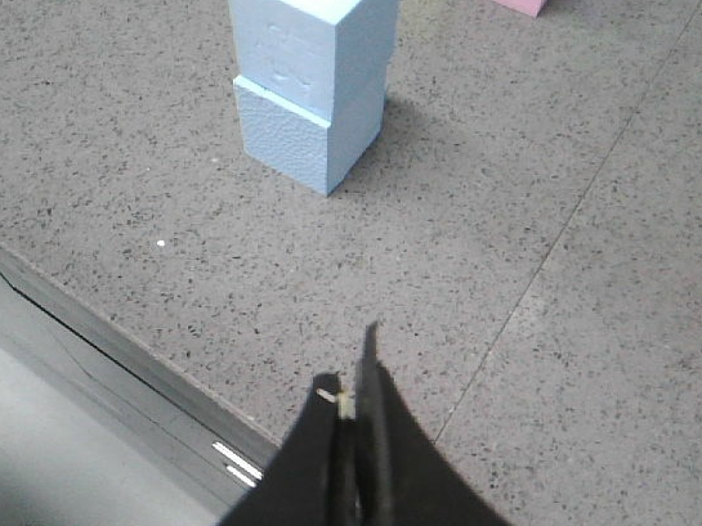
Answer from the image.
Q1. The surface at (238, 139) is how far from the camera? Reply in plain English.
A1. Depth: 385 mm.

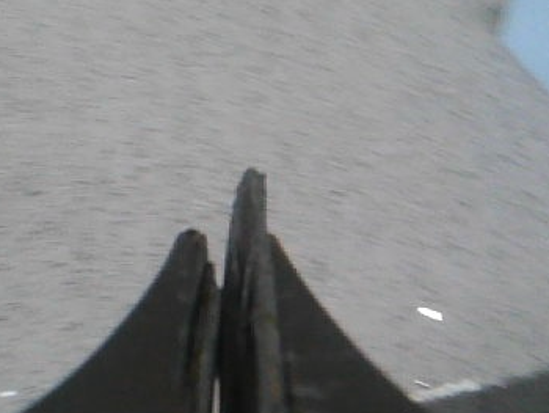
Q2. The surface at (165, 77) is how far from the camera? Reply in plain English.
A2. Depth: 399 mm.

